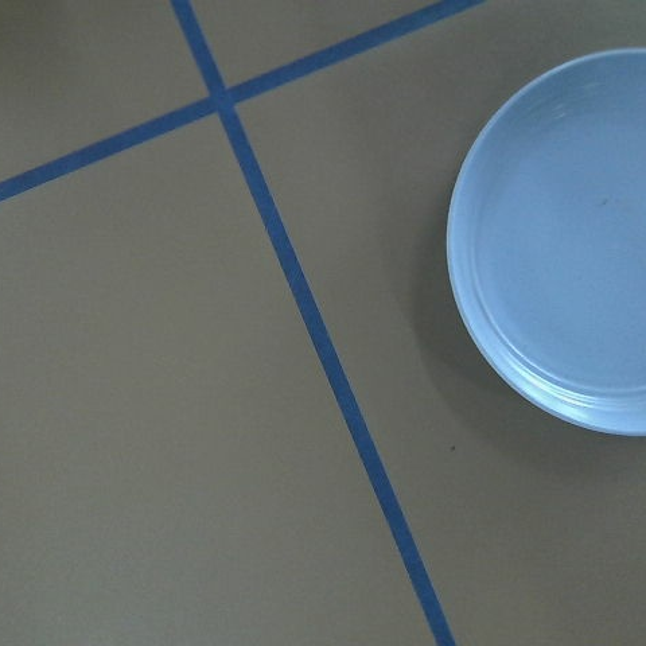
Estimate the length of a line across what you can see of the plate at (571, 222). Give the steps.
Real size ≈ 19.1 cm
Edge pixels: (569, 62), (569, 420)
Apparent size = 420 - 62 = 358 px
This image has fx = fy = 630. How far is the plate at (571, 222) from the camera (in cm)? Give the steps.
Depth = focal length * real size / apparent size = 630 * 19.1 / 358 = 33.6 cm
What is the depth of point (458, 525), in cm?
34.3
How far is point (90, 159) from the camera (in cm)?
34.1
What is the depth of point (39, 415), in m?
0.338
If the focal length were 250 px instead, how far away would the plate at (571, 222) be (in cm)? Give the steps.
Depth = focal length * real size / apparent size = 250 * 19.1 / 358 = 13.3 cm
